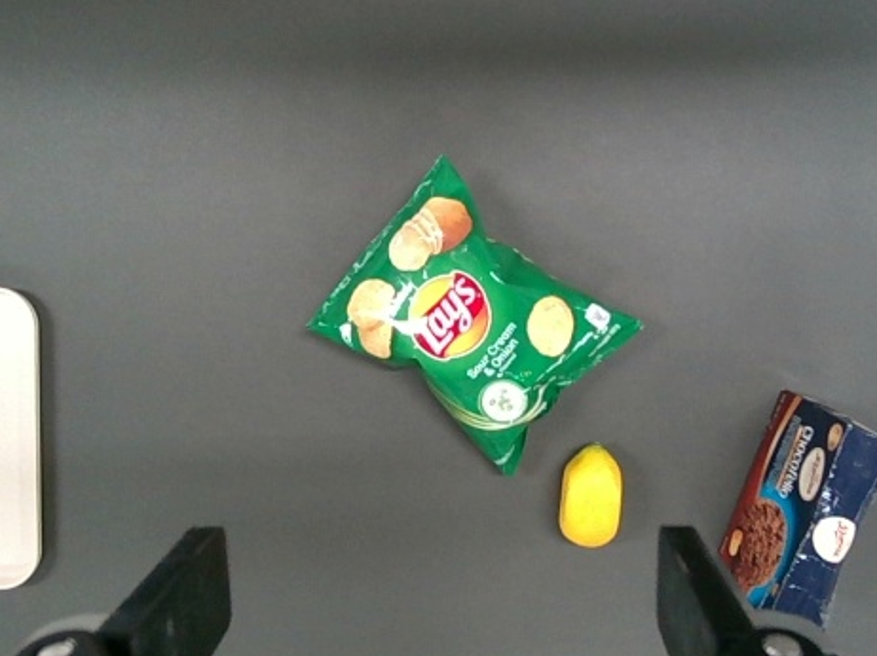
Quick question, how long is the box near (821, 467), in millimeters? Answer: about 162 millimeters
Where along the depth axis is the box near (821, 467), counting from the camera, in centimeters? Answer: about 54.4 centimeters
